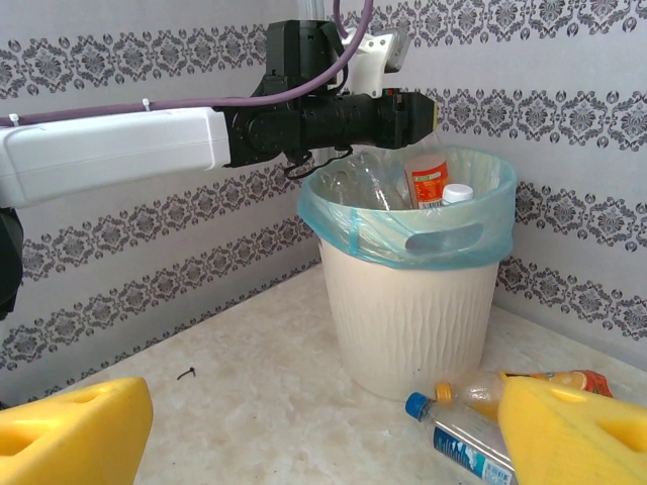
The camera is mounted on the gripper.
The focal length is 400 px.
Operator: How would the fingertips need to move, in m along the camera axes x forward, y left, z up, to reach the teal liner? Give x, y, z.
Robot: (0.325, -0.091, 0.039)
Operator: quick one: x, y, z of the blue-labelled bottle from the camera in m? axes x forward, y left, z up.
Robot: (0.445, -0.153, -0.218)
